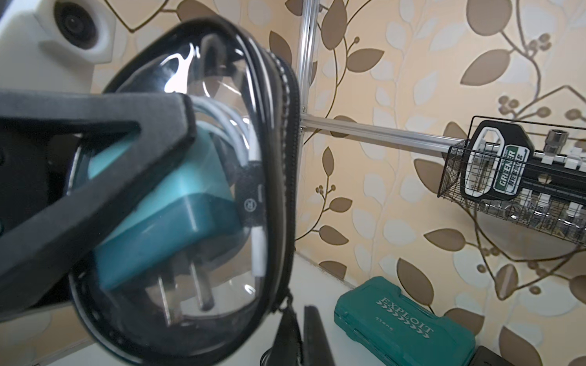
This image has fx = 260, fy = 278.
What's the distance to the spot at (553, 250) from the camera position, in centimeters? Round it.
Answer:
It's roughly 49cm from the lens.
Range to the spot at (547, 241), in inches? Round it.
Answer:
Roughly 20in from the viewpoint.
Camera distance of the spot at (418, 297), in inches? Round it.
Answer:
Roughly 26in from the viewpoint.
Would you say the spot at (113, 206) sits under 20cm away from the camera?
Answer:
yes
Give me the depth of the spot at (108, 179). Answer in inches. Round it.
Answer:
Somewhere near 3in.
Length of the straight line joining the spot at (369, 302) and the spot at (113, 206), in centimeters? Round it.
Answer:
The distance is about 64cm.
